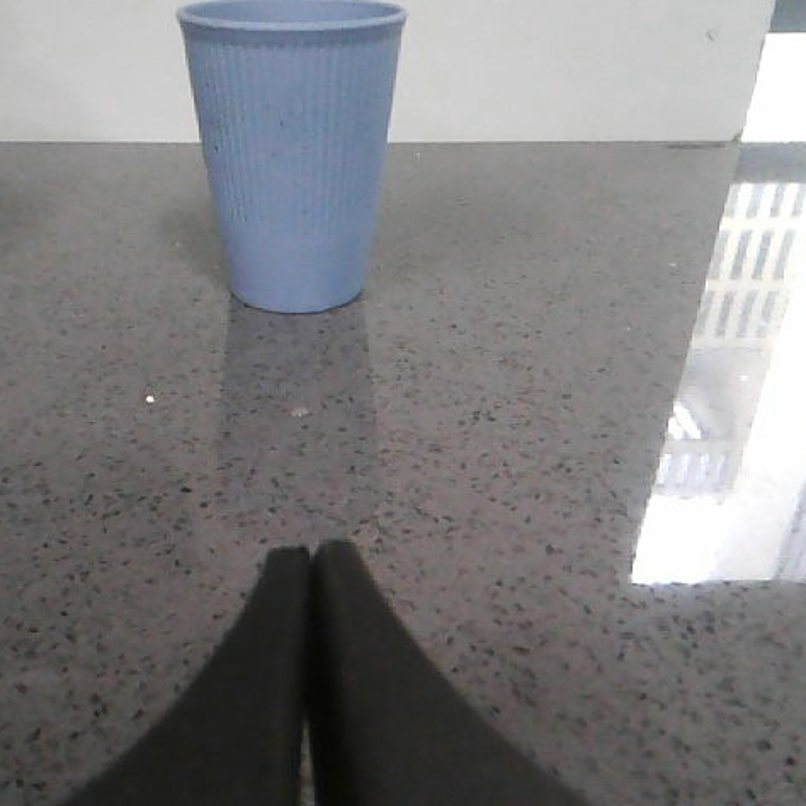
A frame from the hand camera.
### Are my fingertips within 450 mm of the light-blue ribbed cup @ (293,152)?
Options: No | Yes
Yes

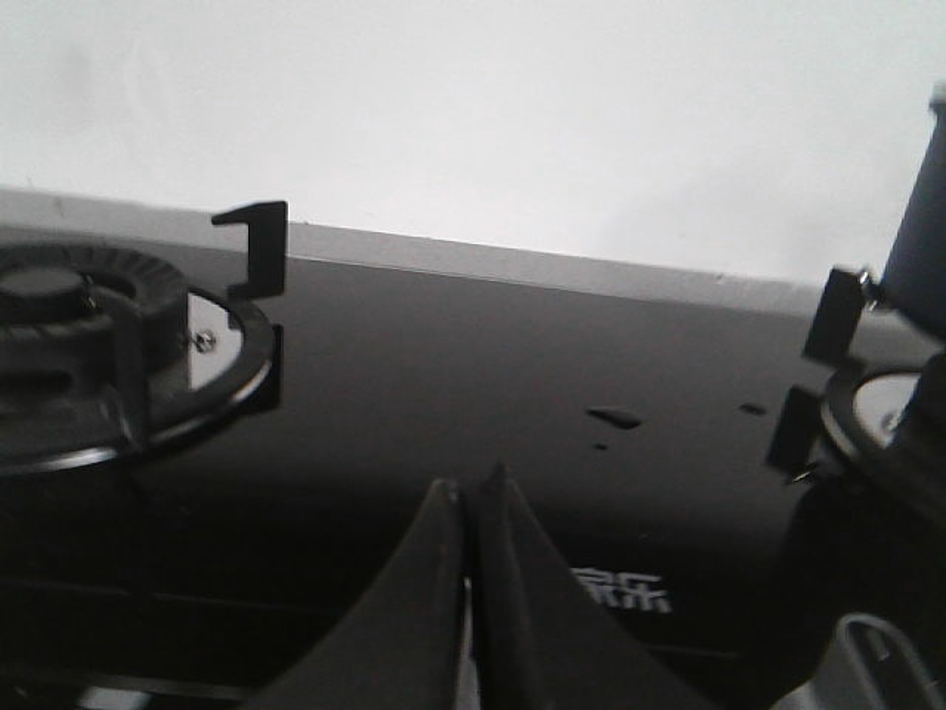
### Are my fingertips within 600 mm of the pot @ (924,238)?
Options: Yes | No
Yes

